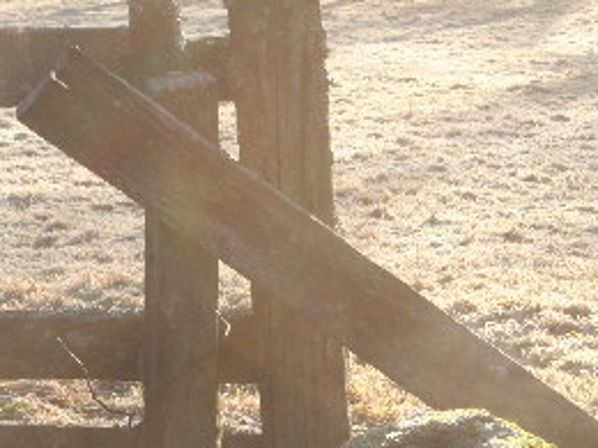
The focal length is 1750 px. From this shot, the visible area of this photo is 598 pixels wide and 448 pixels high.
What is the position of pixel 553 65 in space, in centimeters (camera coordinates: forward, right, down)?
(2849, 408, -254)

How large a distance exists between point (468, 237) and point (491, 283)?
7.61ft

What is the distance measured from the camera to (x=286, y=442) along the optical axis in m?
5.05

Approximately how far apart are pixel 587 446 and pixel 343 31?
93.3 feet

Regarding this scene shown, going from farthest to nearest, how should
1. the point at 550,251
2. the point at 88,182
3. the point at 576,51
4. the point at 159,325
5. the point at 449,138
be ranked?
the point at 576,51, the point at 449,138, the point at 88,182, the point at 550,251, the point at 159,325

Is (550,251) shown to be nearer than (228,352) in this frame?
No

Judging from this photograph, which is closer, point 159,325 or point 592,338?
point 159,325

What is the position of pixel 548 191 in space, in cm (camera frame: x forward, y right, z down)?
(1732, 245, -31)

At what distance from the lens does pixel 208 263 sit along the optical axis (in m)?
4.63

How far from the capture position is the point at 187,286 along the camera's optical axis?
15.3 feet

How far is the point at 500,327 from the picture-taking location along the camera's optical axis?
35.6 ft

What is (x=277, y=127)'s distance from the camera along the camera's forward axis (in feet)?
16.2

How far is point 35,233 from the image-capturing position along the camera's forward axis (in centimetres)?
1461

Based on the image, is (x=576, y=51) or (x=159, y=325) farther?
(x=576, y=51)

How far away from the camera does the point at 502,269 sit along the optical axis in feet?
43.1

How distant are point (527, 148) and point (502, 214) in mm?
4615

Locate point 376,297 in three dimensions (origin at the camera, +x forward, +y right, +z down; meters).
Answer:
(4.66, 0.20, 0.20)

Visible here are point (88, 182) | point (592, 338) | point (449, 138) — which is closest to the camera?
point (592, 338)

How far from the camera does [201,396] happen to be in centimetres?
473

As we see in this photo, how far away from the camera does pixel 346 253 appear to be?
182 inches

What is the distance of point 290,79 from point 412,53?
82.6ft

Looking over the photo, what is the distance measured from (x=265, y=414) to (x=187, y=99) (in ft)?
3.29

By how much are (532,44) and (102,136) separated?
91.2ft
